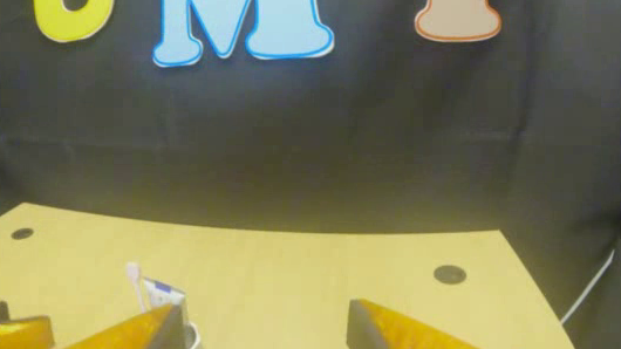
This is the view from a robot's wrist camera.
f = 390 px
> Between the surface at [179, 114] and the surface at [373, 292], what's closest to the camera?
the surface at [373, 292]
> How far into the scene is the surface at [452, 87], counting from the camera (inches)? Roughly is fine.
23 inches
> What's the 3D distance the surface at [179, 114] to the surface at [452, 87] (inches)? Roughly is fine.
20 inches
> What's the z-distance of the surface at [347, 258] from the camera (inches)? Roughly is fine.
25 inches
